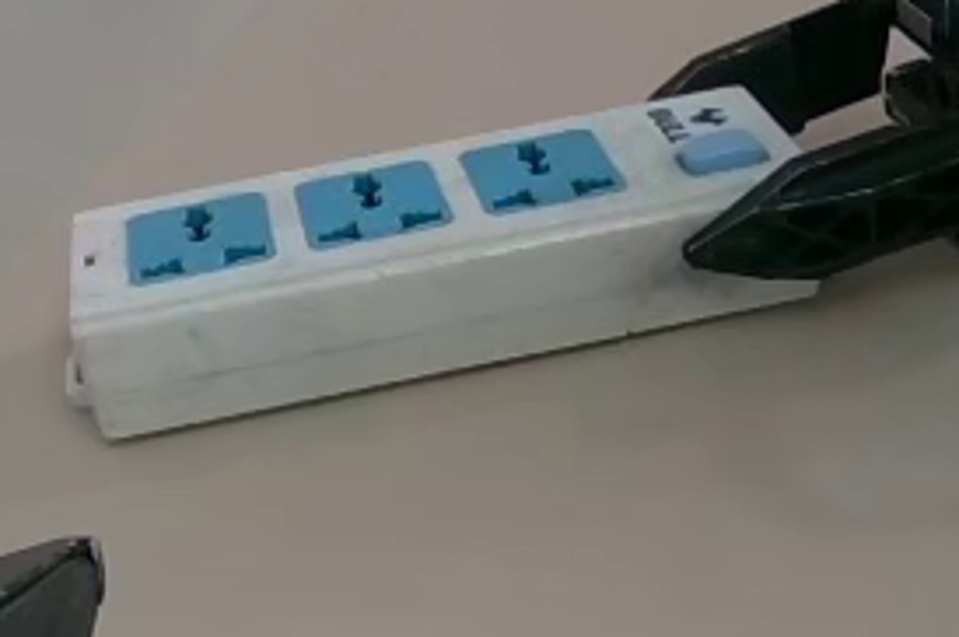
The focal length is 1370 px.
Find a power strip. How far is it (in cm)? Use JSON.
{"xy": [488, 250], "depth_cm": 31.0}
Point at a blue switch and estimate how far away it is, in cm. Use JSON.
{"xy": [729, 148], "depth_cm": 32.5}
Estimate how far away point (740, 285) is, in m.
0.327
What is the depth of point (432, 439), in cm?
30.9
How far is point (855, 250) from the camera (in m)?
0.310
